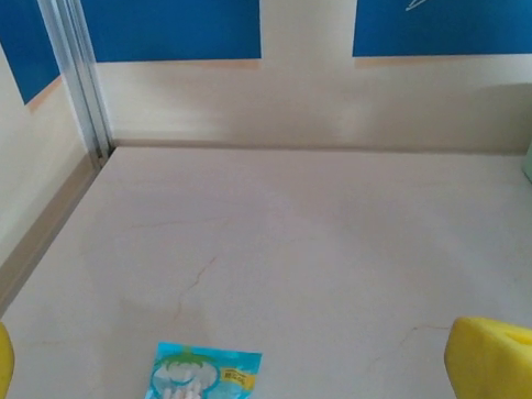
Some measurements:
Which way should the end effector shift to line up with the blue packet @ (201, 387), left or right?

left

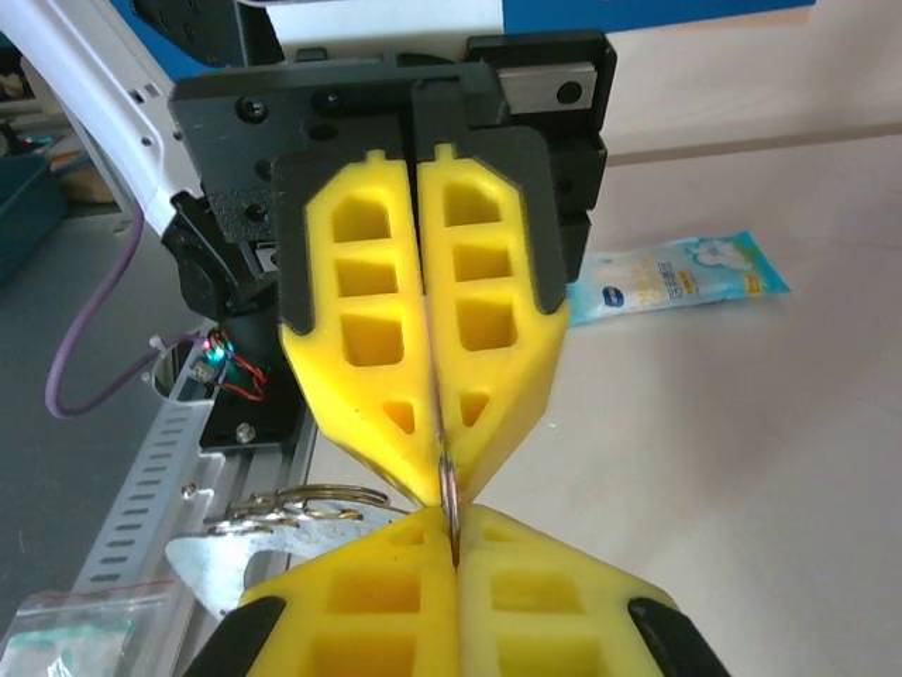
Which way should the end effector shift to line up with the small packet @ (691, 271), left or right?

right

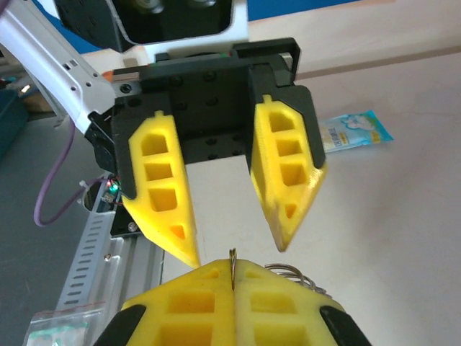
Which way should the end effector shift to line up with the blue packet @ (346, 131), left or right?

right

